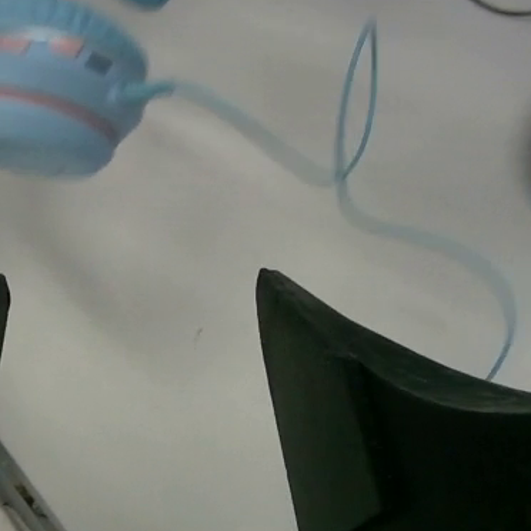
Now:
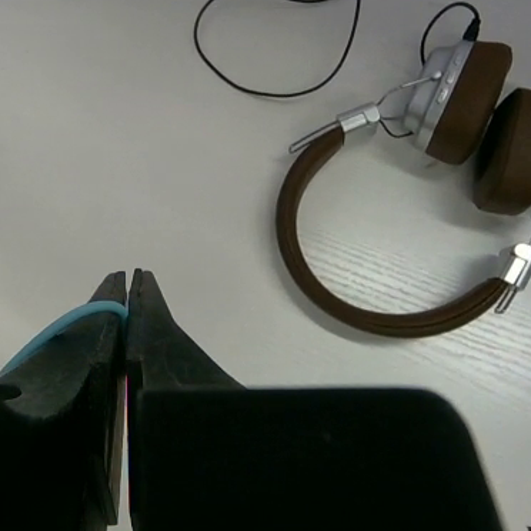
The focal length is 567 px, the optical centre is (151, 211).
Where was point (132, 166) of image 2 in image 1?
[375, 95]
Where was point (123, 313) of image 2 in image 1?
on the gripper
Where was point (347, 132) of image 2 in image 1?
out of view
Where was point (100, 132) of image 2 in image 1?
[344, 66]
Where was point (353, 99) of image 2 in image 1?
out of view
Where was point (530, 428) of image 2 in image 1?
out of view
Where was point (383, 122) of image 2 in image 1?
out of view
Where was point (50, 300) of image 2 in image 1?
[285, 218]
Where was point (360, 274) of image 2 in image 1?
out of view
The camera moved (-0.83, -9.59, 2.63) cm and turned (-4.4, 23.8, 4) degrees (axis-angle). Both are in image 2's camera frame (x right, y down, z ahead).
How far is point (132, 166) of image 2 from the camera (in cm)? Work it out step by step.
Match in image 1: (375, 95)
Lens distortion: small
With the camera's turn undone = (375, 95) rotated by (4.4, -23.8, -4) degrees = (121, 51)
Shift in y = 51 - 166 = -115 px
Pixels from centre = 51 - 211 = -160 px
Depth = (focal length * move down - pixels from centre * move ahead) / shift = (567 * (-9.59) - (-160) * 2.63) / (-115) = (-5437.53 - (-420.8)) / (-115) = -5016.73 / (-115) = 43.6 cm
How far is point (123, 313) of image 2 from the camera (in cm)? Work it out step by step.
Match in image 1: it moves with the camera, so can't triangulate
Estimated depth ≈ 11.2 cm
